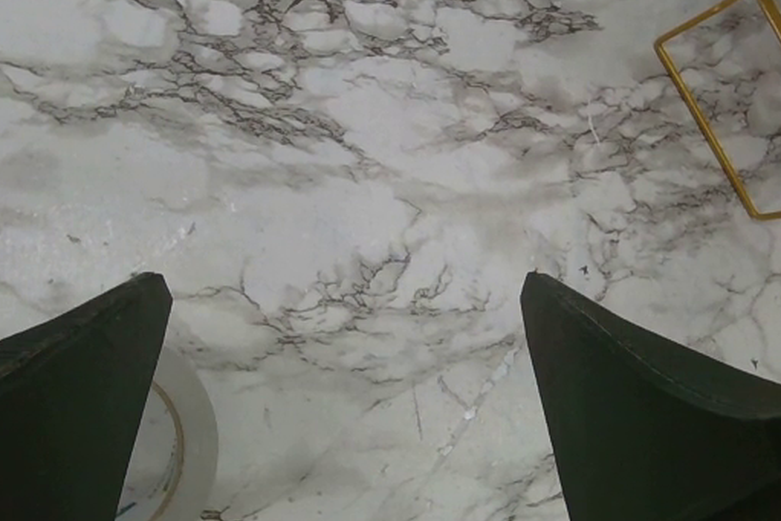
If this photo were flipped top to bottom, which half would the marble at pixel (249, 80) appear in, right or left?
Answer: left
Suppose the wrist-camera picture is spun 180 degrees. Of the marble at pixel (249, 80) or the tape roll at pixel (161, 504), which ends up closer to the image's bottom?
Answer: the marble
